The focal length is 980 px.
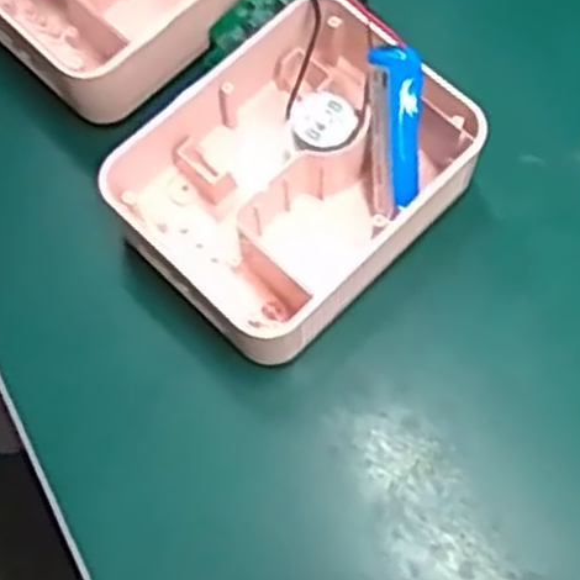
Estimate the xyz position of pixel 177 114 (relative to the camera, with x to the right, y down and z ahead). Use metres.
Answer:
(-0.044, -0.070, 0.384)

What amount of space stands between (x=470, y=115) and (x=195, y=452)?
16.8 cm

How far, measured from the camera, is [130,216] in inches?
14.63

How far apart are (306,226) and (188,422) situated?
0.092 m

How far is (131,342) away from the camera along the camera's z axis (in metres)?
0.393

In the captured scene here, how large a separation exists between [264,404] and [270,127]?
121 millimetres

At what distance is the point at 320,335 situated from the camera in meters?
0.386

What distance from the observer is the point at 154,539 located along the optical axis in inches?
14.27

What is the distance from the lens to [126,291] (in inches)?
15.76

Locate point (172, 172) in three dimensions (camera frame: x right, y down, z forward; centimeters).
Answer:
(-4.8, -4.9, 40.0)

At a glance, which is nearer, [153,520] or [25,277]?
[153,520]

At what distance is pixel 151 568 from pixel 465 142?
0.644 feet

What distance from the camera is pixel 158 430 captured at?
1.242 feet

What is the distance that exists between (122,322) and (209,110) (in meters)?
0.094

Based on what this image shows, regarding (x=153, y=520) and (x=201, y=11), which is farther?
(x=201, y=11)

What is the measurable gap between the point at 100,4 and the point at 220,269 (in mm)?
136

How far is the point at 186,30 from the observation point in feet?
1.332

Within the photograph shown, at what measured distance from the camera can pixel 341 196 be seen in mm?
402

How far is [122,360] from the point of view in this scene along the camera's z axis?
390 millimetres

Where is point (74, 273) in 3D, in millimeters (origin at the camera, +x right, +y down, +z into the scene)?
(-89, -7, 406)
